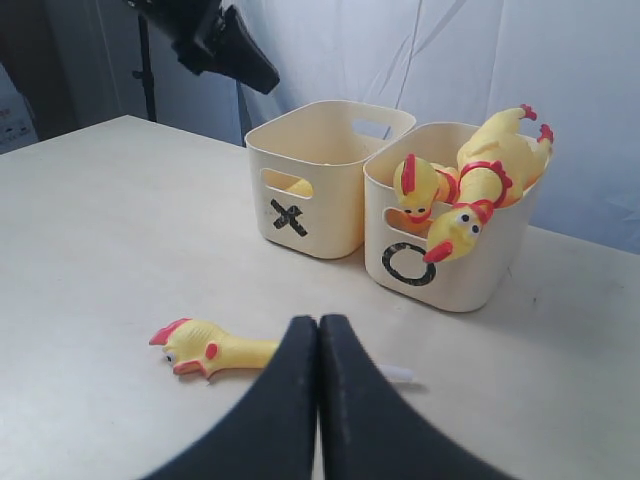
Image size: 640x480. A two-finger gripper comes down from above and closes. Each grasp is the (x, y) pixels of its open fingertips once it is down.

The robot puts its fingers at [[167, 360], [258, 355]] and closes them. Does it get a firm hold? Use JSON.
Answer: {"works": false, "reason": "slips"}

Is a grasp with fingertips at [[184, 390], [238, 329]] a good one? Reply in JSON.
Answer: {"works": true}

